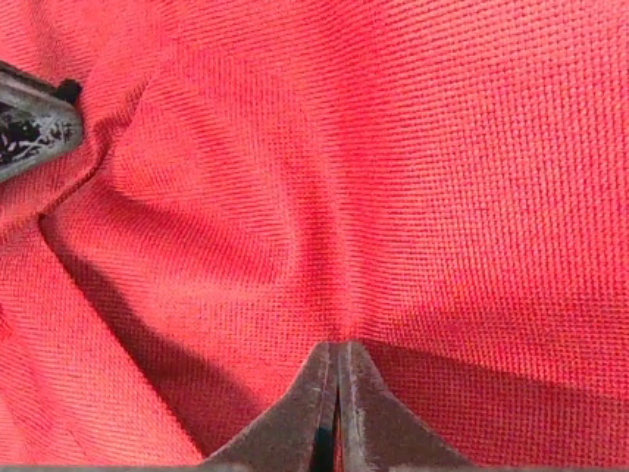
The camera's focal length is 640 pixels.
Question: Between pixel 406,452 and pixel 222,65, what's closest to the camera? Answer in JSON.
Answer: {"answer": "pixel 406,452"}

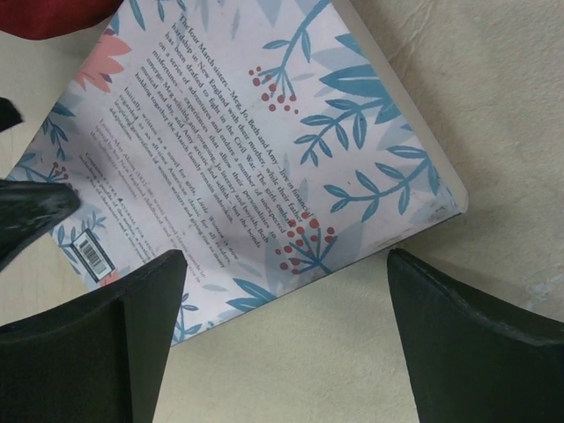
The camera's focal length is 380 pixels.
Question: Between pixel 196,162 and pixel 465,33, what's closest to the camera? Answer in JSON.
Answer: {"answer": "pixel 465,33"}

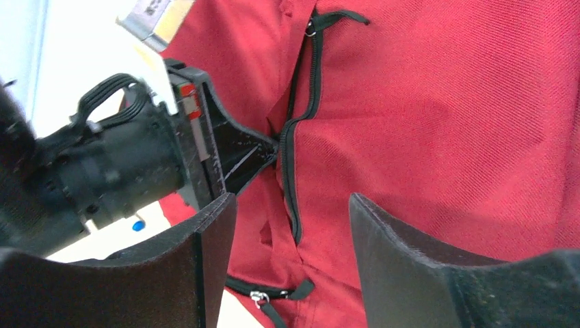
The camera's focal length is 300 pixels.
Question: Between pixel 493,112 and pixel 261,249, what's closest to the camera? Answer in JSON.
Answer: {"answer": "pixel 493,112"}

